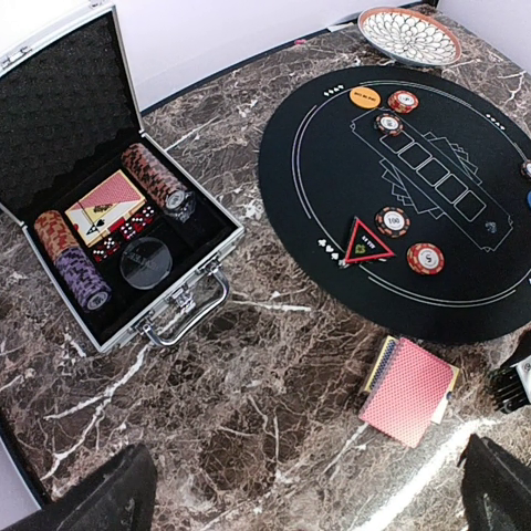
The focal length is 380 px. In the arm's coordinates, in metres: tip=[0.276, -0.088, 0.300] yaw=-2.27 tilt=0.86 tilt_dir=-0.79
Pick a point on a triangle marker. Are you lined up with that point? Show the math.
Triangle marker: at (365, 248)
Where the gripper would land if lowered straight down: (278, 443)
Error right in the image: about 0.099 m
Error up in the image: about 0.215 m
Image right, in the arm's axes = (cos(yaw), sin(yaw)) = (cos(-2.27), sin(-2.27)) = (-0.644, -0.765)
Image up, in the arm's axes = (-sin(yaw), cos(yaw)) = (0.765, -0.644)
Move = error right * image right + error up * image up = 0.099 * (-0.644, -0.765) + 0.215 * (0.765, -0.644) = (0.101, -0.214) m
Goal = tip + move = (0.276, -0.088) + (0.101, -0.214) = (0.377, -0.302) m
Length of the move = sqrt(0.101^2 + (-0.214)^2) = 0.237 m
Lined up (within 0.02 m)? 0.237 >= 0.02, so no
